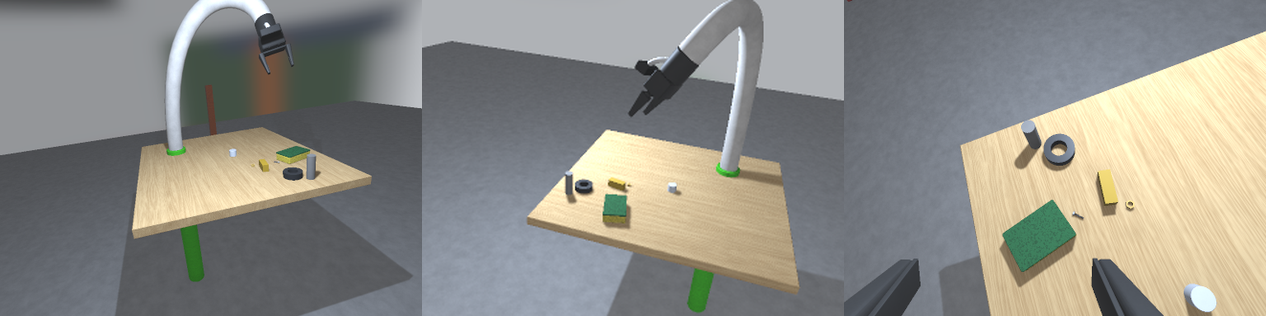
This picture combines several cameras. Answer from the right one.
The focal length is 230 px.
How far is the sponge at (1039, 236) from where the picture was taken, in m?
Around 0.382 m.
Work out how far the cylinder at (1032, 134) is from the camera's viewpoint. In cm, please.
About 40.9 cm from the camera.
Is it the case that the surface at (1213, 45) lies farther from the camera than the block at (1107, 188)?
Yes
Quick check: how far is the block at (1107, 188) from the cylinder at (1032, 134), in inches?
6.3 in or so.
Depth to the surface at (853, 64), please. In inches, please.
I'd say 68.0 in.
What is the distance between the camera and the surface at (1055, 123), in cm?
I'd estimate 48.7 cm.
